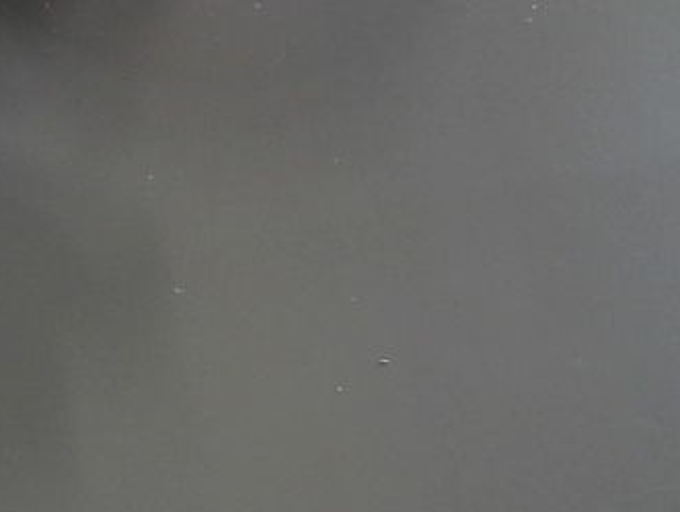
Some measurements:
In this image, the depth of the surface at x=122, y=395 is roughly 386 millimetres.
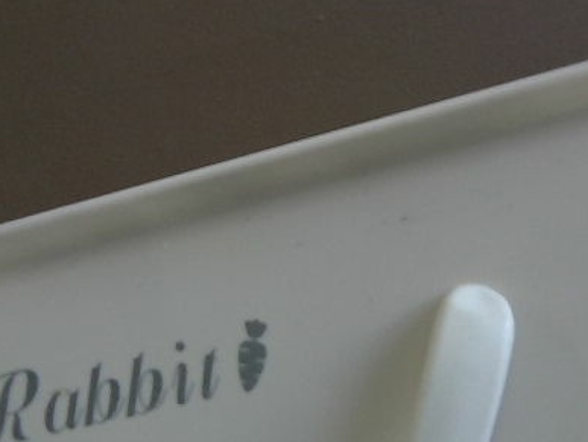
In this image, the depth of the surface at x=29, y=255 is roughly 180 millimetres.
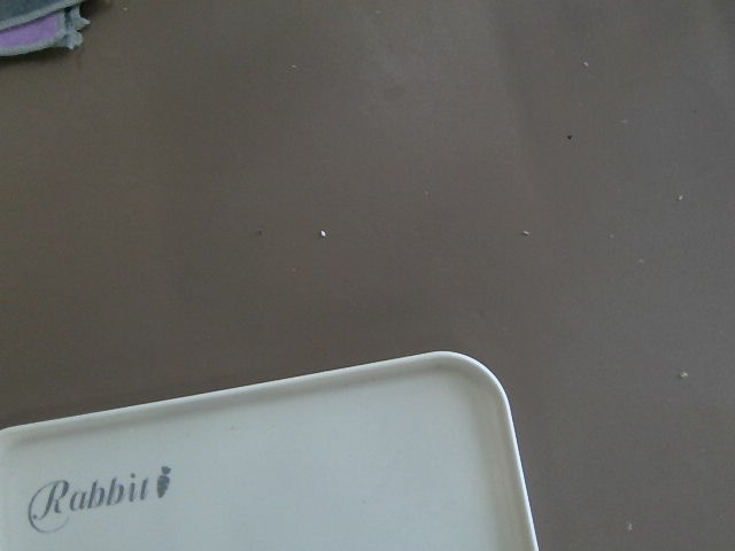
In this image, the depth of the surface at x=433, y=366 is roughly 289 millimetres.
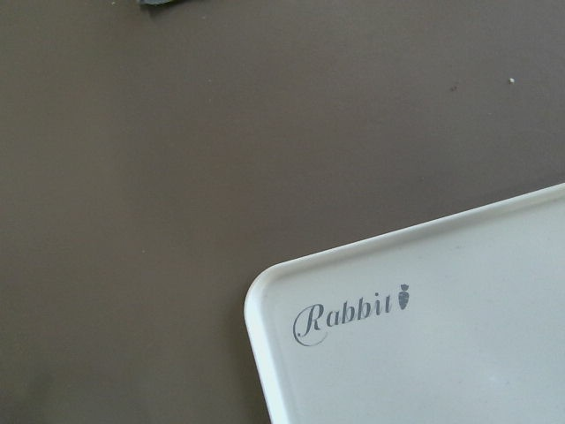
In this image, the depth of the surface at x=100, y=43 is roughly 347 millimetres.
